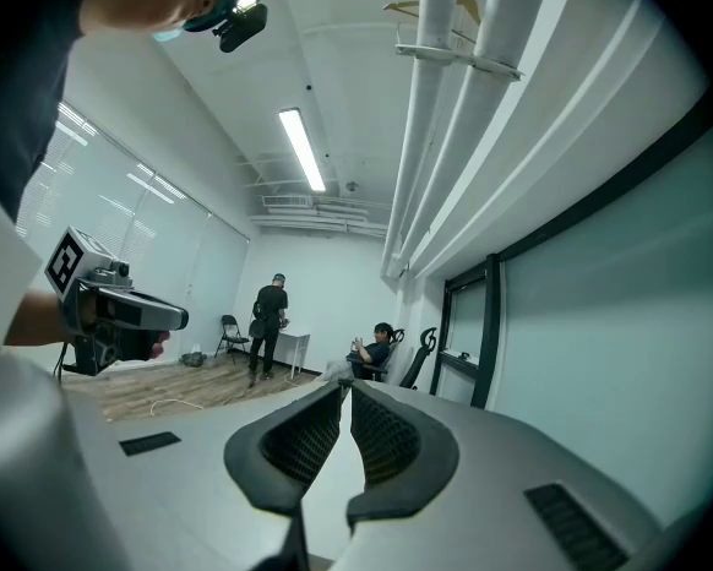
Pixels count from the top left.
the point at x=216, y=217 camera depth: 2.532 m
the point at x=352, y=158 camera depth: 2.348 m
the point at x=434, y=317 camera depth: 2.142 m
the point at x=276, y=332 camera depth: 2.689 m
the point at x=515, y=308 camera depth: 1.036 m
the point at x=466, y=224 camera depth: 1.274 m
